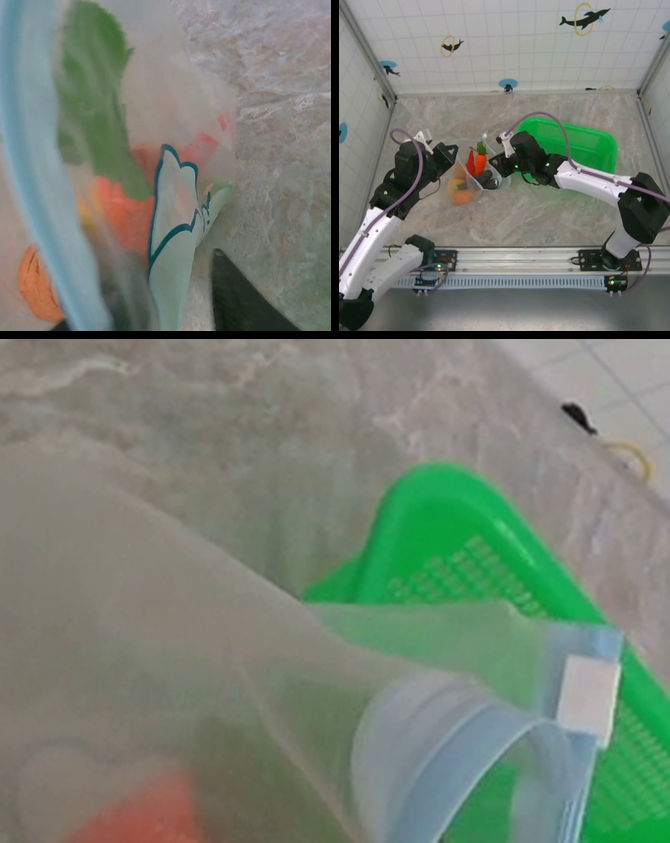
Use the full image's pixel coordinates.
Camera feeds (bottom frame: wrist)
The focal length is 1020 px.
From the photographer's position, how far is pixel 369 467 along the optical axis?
23.06 inches

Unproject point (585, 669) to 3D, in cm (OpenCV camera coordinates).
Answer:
(4.4, 1.4, 17.8)

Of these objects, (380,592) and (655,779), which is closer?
(380,592)

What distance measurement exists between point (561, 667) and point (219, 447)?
34.5 cm

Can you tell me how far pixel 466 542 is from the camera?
0.493 meters

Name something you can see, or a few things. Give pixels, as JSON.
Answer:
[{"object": "pale blue zipper", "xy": [432, 774]}]

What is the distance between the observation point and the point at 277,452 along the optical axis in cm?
53.0

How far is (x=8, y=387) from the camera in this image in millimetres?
419

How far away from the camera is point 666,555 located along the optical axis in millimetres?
870

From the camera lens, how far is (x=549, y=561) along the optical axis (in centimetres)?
50.6

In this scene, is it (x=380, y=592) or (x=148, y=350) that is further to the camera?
(x=148, y=350)

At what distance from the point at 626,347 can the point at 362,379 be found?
276 millimetres

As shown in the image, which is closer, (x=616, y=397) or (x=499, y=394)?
(x=499, y=394)

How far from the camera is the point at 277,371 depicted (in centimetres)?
54.7

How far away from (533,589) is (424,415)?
0.180 meters

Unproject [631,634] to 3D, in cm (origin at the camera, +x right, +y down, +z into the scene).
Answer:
(23.1, 3.3, 78.2)

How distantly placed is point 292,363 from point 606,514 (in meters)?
0.349

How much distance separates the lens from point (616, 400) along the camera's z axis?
32.52 inches
